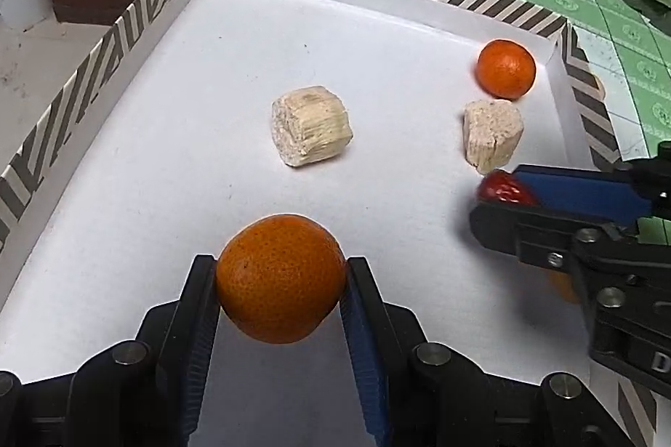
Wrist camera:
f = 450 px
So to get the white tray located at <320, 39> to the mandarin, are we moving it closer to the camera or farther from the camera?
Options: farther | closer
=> closer
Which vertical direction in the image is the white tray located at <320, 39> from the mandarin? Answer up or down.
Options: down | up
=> up
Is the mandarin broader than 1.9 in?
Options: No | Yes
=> No
